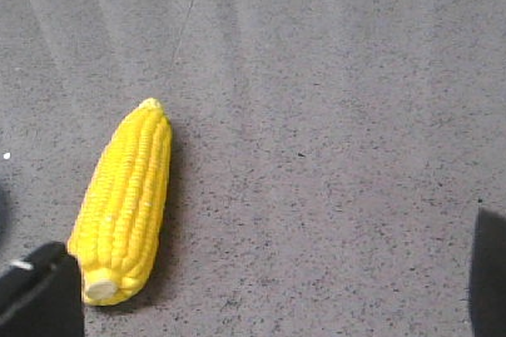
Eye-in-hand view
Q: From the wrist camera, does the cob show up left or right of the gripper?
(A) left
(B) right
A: A
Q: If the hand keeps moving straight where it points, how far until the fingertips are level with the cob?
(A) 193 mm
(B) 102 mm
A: A
